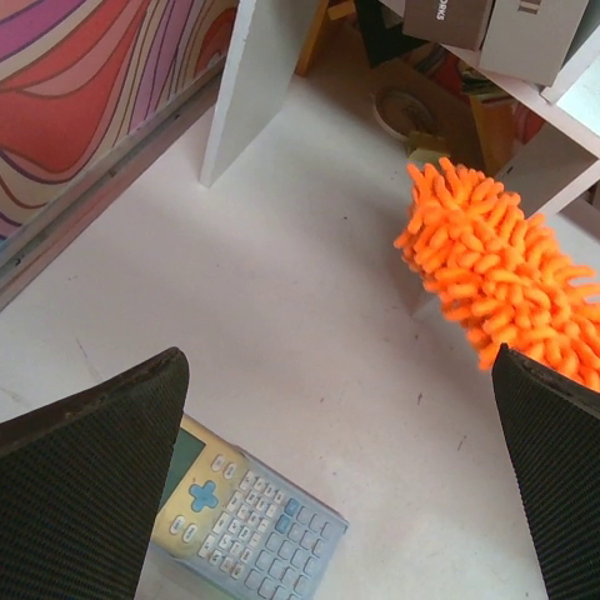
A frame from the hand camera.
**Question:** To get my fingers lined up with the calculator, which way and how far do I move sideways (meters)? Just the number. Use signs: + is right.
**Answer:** -0.073

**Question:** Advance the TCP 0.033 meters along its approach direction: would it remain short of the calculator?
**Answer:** no

